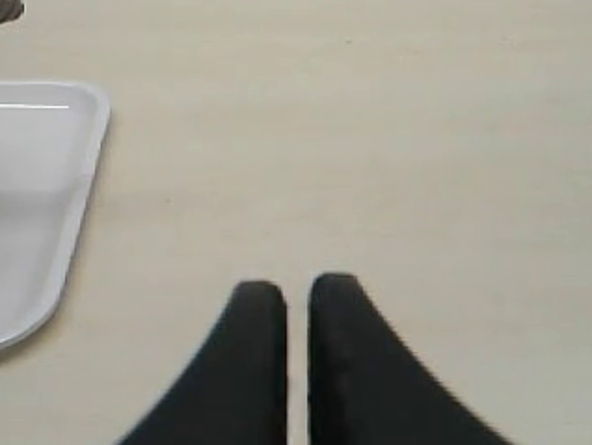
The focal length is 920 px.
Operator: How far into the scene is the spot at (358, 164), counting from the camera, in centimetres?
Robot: Estimated at 46.3 centimetres.
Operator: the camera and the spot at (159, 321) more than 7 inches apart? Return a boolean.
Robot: true
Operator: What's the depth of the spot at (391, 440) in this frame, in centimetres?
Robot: 7.9 centimetres.
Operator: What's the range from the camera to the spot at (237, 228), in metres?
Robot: Depth: 0.423 metres.
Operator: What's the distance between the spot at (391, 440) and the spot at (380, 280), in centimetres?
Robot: Around 32.1 centimetres.
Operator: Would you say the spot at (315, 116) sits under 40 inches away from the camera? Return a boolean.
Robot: true
